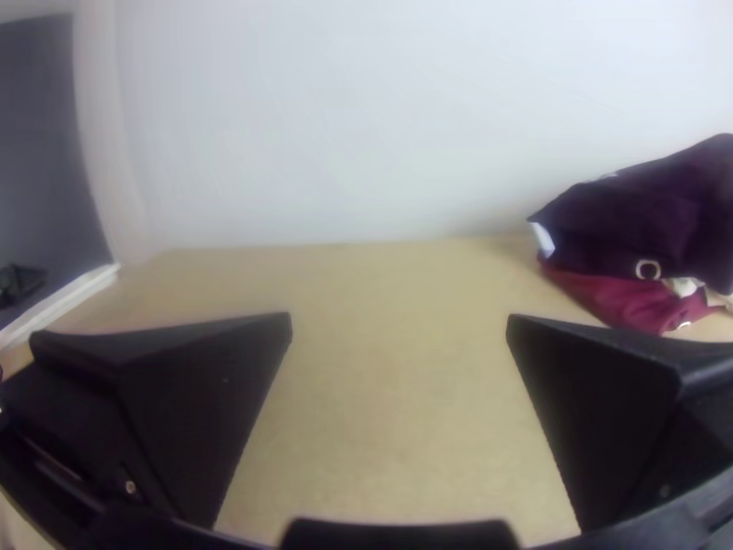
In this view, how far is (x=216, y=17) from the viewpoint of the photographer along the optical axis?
64.7cm

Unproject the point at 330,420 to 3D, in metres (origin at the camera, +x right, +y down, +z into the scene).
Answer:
(-0.032, 0.120, 0.271)

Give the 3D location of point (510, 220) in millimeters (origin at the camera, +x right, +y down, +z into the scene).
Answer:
(276, -101, 627)

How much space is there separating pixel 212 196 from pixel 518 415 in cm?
92.4

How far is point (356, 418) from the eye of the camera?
0.877 feet

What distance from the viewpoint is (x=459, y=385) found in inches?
10.80

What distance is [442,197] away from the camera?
0.659 meters

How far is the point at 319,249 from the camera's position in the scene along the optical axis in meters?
0.665

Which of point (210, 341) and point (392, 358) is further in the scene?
point (392, 358)

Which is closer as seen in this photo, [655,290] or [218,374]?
[218,374]

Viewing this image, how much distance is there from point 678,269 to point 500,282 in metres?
0.217

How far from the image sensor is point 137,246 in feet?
4.099

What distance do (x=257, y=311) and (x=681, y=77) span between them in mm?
827

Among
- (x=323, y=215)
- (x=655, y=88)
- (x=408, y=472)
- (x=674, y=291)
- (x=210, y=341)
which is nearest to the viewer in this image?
(x=210, y=341)

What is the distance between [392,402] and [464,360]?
0.077 meters

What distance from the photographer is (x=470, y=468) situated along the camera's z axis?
20.0 cm

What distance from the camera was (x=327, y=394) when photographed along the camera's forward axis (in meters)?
0.301
